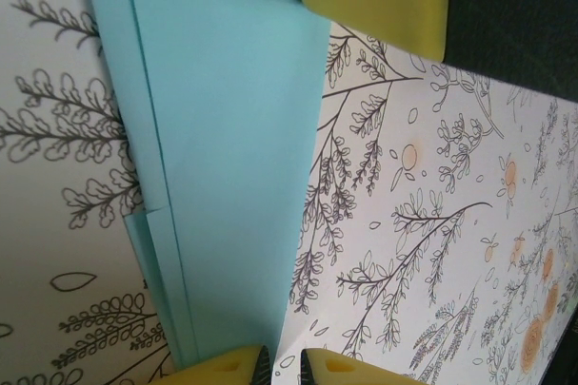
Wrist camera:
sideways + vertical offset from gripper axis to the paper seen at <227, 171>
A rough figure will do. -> 12 mm left, 48 mm up
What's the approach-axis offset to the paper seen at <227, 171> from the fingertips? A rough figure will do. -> 7 mm
